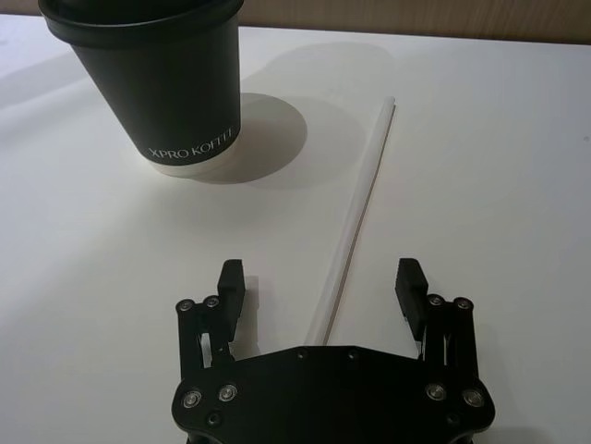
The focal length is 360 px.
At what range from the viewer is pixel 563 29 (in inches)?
11.96

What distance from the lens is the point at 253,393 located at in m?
0.11

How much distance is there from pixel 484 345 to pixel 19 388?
204mm

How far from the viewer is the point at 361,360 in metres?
0.12

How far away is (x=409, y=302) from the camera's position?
15.9 centimetres

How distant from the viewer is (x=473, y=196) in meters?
0.21

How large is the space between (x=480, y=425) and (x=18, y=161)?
0.29 meters

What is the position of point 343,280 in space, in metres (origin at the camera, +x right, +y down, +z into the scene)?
(0.023, 0.029, 0.182)

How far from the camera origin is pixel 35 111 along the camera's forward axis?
10.90 inches

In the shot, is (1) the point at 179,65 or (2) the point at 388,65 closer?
(1) the point at 179,65

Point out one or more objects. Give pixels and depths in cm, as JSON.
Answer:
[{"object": "cup wall", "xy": [157, 88], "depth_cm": 17.2}]

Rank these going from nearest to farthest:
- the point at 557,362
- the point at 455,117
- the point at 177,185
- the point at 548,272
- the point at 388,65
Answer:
1. the point at 557,362
2. the point at 548,272
3. the point at 177,185
4. the point at 455,117
5. the point at 388,65

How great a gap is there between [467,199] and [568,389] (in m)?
0.11

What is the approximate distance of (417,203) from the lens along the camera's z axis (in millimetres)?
212

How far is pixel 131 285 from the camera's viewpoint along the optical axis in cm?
18.3

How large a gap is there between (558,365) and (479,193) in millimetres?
100

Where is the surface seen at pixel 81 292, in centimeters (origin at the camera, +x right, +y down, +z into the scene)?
(-10.8, 3.6, 18.1)

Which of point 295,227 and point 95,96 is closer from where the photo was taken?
point 295,227
